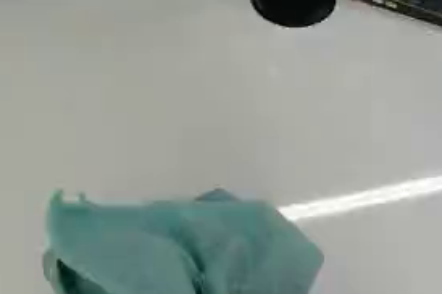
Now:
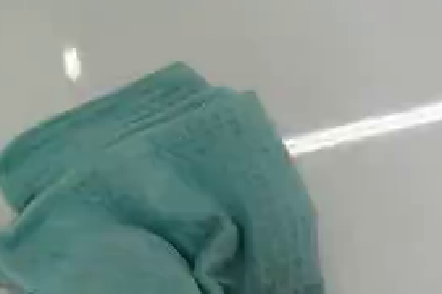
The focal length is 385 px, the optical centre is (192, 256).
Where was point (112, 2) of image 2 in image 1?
[163, 170]
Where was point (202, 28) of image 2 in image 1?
[232, 194]
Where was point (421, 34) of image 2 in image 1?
[403, 205]
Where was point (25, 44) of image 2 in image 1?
[95, 201]
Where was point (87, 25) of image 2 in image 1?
[144, 187]
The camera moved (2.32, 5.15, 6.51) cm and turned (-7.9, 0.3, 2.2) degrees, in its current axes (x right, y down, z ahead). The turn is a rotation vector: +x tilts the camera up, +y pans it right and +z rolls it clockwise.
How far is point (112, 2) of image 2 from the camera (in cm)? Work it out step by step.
Same point in image 1: (163, 170)
Lens distortion: small
Corrected for the turn = (163, 170) rotated by (7.9, -0.3, -2.2) degrees = (155, 113)
Shift in y = 113 - 2 = 111 px
Pixels from centre = 113 - 256 = -143 px
Depth = (focal length * move down - pixels from centre * move ahead) / shift = (385 * 5.15 - (-143) * 6.51) / 111 = (1982.75 - (-930.93)) / 111 = 2913.68 / 111 = 26.2 cm
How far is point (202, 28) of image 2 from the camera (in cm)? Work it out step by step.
Same point in image 1: (232, 194)
Lens distortion: small
Corrected for the turn = (232, 194) rotated by (7.9, -0.3, -2.2) degrees = (228, 136)
Shift in y = 136 - 28 = 108 px
Pixels from centre = 136 - 256 = -120 px
Depth = (focal length * move down - pixels from centre * move ahead) / shift = (385 * 5.15 - (-120) * 6.51) / 108 = (1982.75 - (-781.2)) / 108 = 2763.95 / 108 = 25.6 cm
